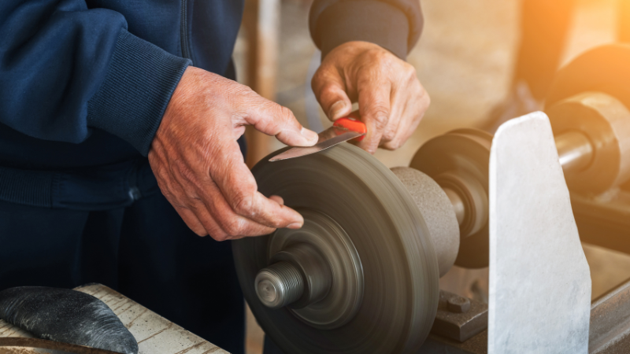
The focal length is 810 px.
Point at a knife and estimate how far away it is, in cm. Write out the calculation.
Position in the image: (329, 138)
Edges: (269, 160), (362, 123)
Size in pixels = sqrt((362 - 269)**2 + (160 - 123)**2) = 100 px
True size ~ 9.2 cm
Depth = focal length * true size / size in pixels = 810 * 9.2 / 100 = 74.5 cm
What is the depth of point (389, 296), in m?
0.68
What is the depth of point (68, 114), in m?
0.66
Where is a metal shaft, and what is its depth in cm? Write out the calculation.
Position in the image: (567, 156)
Edges: (453, 206), (591, 143)
Size in pixels = sqrt((591 - 453)**2 + (206 - 143)**2) = 152 px
True size ~ 18.3 cm
Depth = focal length * true size / size in pixels = 810 * 18.3 / 152 = 97.5 cm
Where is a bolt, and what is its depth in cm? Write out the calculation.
Position in the image: (279, 285)
Edges: (256, 293), (301, 277)
Size in pixels = sqrt((301 - 256)**2 + (293 - 277)**2) = 48 px
True size ~ 4.0 cm
Depth = focal length * true size / size in pixels = 810 * 4.0 / 48 = 67.5 cm
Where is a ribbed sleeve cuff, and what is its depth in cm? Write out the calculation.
Position in the image: (135, 90)
Edges: (119, 136), (153, 45)
Size in pixels = sqrt((153 - 119)**2 + (136 - 45)**2) = 97 px
True size ~ 8.1 cm
Depth = focal length * true size / size in pixels = 810 * 8.1 / 97 = 67.6 cm
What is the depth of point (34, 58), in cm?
65.3
